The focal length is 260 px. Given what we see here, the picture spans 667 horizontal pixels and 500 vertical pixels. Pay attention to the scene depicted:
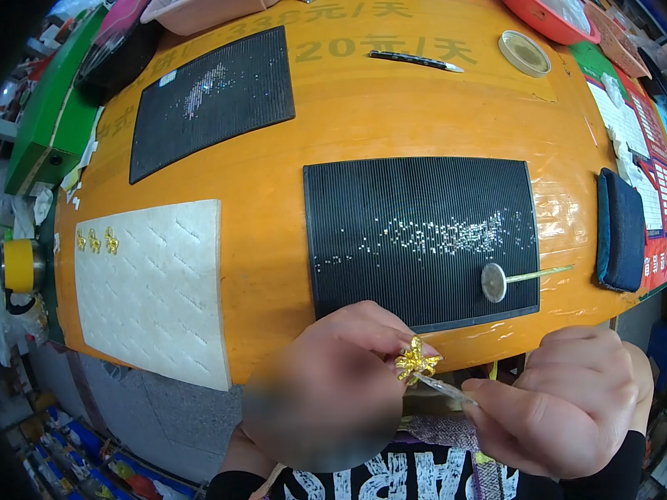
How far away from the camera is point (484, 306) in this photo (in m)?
0.180

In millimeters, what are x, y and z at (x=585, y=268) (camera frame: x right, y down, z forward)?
(262, 15, 170)

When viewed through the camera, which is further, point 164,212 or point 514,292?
point 164,212

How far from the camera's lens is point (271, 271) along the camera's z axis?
20.1 centimetres

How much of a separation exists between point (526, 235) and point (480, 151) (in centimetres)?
8.4

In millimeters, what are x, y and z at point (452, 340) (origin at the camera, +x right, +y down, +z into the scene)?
(98, 75, 186)

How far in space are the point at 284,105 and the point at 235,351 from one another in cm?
21.7

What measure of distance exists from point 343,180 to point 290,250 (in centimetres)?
6.8

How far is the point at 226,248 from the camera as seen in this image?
0.205m

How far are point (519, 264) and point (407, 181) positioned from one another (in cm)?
11.9

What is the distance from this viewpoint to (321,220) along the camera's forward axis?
193mm

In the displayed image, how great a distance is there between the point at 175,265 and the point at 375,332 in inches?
7.14

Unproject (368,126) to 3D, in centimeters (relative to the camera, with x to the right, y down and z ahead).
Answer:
(2.8, -10.3, 19.5)

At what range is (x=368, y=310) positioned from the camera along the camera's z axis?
13.5 centimetres

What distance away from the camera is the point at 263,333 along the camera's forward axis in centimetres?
19.9

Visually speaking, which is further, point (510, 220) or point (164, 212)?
point (164, 212)

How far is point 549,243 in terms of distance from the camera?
7.01 inches

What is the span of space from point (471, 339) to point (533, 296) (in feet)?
0.230

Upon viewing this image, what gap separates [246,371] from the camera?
0.202 m

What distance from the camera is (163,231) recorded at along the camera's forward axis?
0.199 m
